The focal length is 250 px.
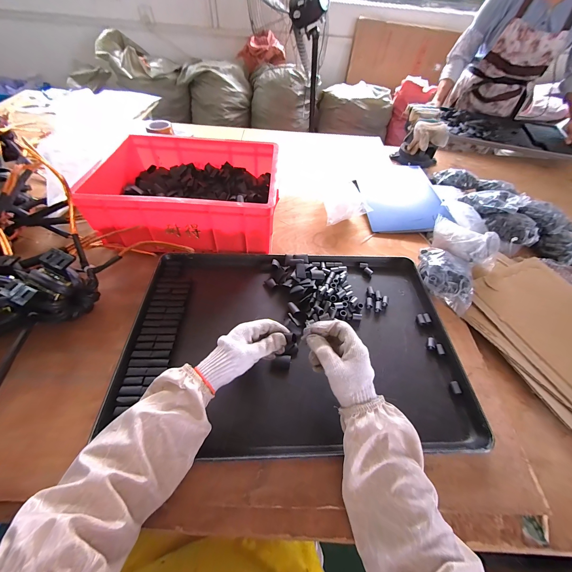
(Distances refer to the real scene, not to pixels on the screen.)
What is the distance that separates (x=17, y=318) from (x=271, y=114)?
2092 millimetres

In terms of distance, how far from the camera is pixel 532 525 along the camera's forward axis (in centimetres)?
34.6

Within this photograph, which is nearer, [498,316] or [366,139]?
[498,316]

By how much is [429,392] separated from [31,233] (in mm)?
962

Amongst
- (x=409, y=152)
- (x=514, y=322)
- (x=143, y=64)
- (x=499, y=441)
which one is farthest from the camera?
(x=143, y=64)

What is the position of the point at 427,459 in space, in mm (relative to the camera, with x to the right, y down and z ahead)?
(215, 265, 381)

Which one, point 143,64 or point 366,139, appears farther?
point 143,64

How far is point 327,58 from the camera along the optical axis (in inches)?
81.11

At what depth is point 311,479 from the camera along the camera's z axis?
35.5 centimetres

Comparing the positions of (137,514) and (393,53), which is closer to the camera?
(137,514)

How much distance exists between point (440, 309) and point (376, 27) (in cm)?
242.6

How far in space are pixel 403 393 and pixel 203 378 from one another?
13.28 inches

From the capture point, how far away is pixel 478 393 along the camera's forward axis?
0.45 metres

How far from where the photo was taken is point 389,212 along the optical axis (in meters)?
0.71

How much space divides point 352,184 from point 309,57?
126.5 cm

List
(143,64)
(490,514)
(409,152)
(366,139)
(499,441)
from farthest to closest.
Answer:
(143,64) → (366,139) → (409,152) → (499,441) → (490,514)

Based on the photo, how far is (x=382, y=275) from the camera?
1.958ft

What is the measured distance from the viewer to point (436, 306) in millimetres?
544

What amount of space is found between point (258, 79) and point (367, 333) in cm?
224.7

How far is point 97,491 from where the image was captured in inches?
10.53

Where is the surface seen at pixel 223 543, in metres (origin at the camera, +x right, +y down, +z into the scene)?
(-0.101, 0.416, 0.402)

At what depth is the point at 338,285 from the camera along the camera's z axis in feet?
1.80

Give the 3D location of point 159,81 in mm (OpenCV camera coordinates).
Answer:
(-931, -1509, 1837)
